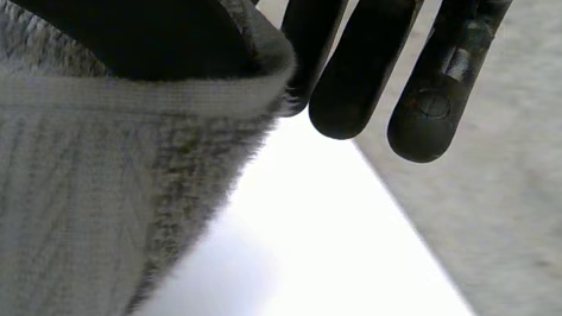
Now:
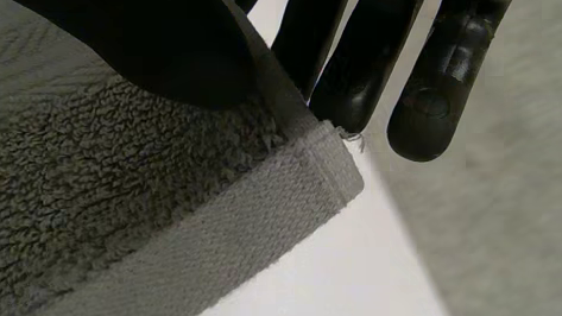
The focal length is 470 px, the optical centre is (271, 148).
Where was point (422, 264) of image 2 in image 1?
out of view
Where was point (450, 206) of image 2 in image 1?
[528, 305]
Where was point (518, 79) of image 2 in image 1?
out of view
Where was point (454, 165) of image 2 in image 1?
[524, 266]
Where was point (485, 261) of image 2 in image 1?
out of view
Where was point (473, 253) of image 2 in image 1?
out of view
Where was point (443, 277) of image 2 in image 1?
out of view
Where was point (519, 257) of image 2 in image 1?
out of view
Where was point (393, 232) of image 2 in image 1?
out of view
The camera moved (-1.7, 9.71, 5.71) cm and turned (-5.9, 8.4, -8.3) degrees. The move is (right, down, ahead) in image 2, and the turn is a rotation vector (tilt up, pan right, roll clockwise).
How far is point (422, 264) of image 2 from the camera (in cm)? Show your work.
In image 1: out of view, so can't triangulate
Depth by eye ≈ 58.2 cm
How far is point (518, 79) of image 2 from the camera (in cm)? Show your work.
In image 1: out of view, so can't triangulate
Depth by eye ≈ 50.2 cm
